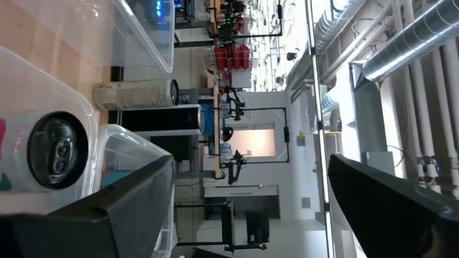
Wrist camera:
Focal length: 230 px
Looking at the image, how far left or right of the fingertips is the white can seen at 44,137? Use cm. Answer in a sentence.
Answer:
I'd say 12.6 centimetres to the left.
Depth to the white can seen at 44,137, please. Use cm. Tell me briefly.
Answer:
Roughly 14.4 centimetres from the viewpoint.
